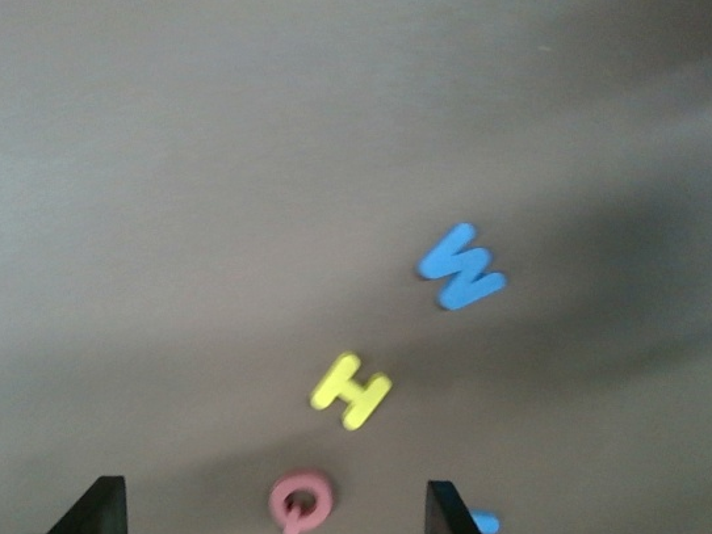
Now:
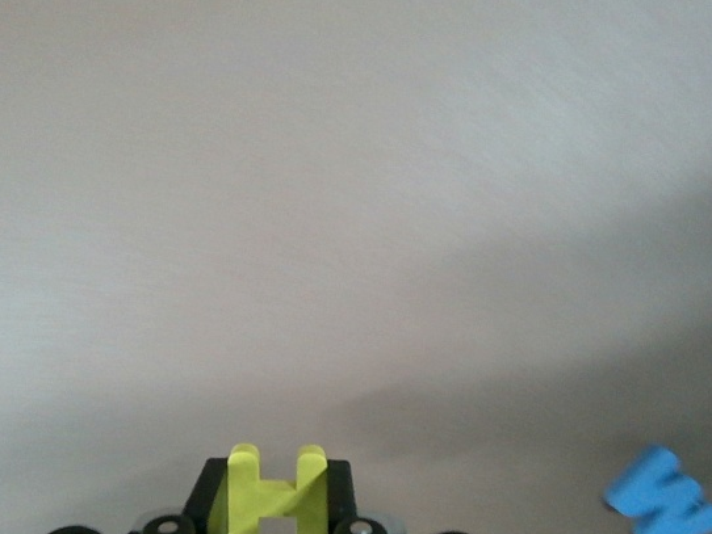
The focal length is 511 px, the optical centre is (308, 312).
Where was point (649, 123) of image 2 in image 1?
out of view
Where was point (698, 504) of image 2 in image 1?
[485, 273]
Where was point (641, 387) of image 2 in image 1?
[451, 173]
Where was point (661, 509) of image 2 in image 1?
[456, 276]
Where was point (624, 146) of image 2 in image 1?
out of view
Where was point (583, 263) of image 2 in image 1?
[410, 56]
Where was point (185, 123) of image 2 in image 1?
out of view
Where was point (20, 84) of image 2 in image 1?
out of view
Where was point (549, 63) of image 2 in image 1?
out of view
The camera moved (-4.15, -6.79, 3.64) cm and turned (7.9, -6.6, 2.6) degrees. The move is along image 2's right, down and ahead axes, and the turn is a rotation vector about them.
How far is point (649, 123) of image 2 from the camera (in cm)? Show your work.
Match in image 1: out of view, so can't triangulate
Depth: about 19.9 cm
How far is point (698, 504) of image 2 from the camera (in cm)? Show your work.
Match in image 1: (485, 273)
Lens distortion: small
Without the rotation = (485, 273) rotated by (-7.9, 6.6, -2.6) degrees = (553, 334)
Parallax in y = 334 - 504 = -170 px
Pixels from centre = 334 - 312 = 22 px
Depth = (focal length * move down - pixels from centre * move ahead) / parallax = (511 * (-6.79) - 22 * 3.64) / (-170) = (-3469.69 - 80.08) / (-170) = -3549.77 / (-170) = 20.9 cm
